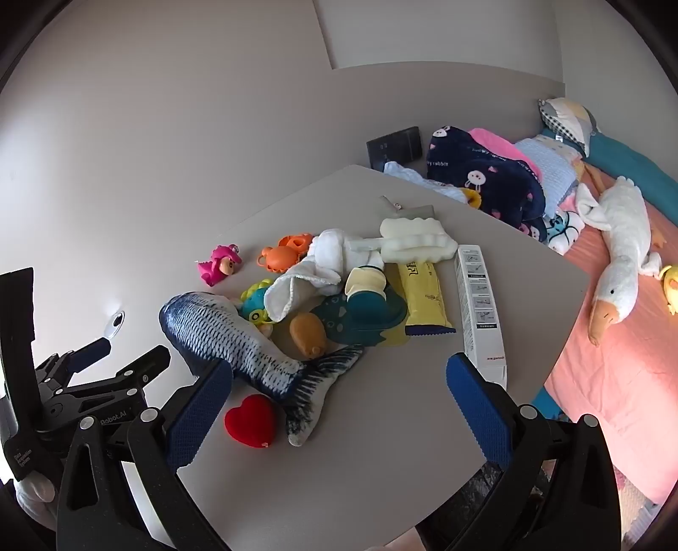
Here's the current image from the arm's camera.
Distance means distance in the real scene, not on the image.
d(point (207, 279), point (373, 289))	235 mm
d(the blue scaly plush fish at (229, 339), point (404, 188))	353 mm
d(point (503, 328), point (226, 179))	455 mm
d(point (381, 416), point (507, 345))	129 mm
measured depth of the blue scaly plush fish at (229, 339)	213 mm
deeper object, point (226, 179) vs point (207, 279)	point (226, 179)
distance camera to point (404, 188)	407 mm
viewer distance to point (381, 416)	187 mm
